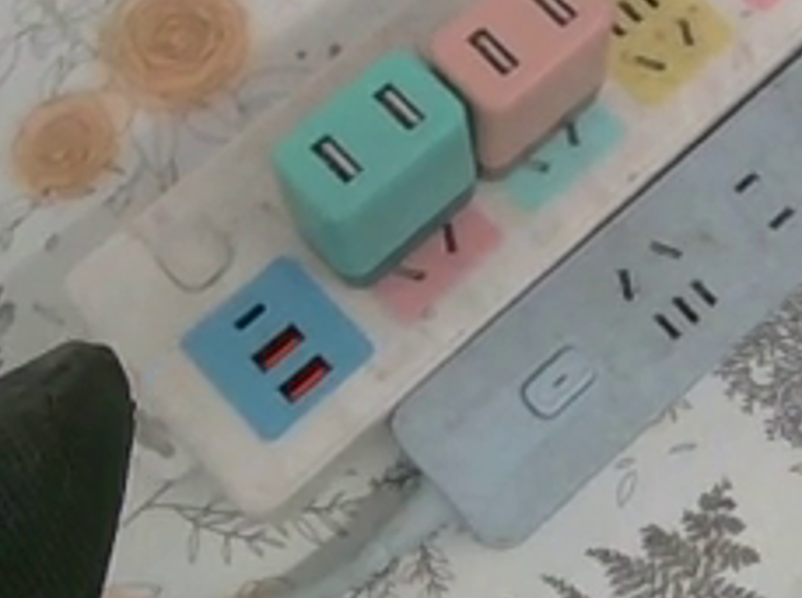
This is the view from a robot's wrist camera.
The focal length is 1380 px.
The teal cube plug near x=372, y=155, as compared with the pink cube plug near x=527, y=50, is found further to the left in the image.
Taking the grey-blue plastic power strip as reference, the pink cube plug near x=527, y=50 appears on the left side in the photo.
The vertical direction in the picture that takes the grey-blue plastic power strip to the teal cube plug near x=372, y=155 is up.
